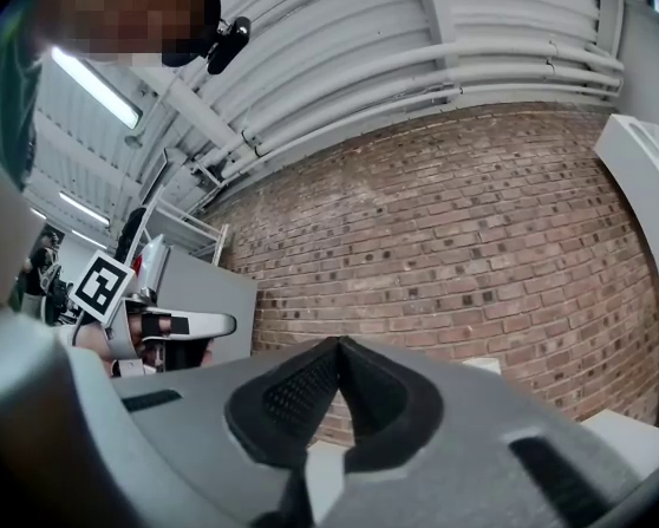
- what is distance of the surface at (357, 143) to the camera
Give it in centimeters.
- About 109.2 centimeters from the camera.
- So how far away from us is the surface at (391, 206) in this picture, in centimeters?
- Its depth is about 81.2 centimeters.
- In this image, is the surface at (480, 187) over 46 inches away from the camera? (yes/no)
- no
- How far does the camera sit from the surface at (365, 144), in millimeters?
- Somewhere near 1048 millimeters.
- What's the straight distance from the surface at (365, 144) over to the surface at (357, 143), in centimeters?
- Around 7.8 centimeters, point to point.
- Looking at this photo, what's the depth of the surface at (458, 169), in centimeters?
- The depth is 68.8 centimeters.
